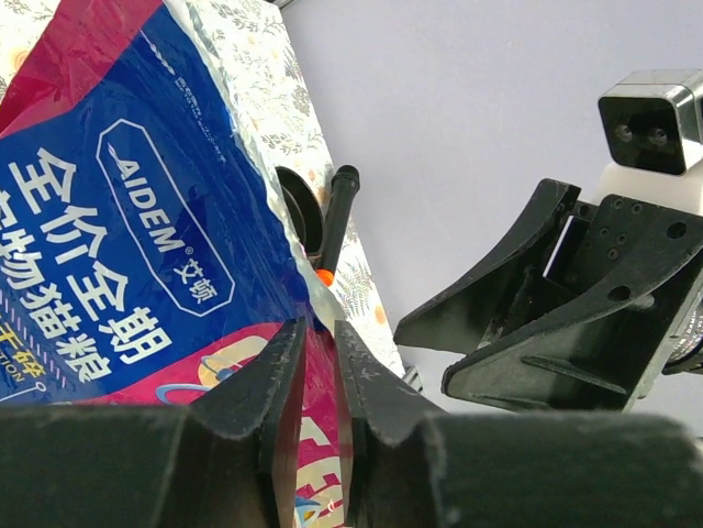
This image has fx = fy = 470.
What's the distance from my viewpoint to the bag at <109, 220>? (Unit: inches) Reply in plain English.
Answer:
I'd say 6.6 inches.
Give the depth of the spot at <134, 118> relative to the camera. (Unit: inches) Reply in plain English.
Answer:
Maybe 5.8 inches.
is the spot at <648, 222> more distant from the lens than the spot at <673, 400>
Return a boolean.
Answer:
false
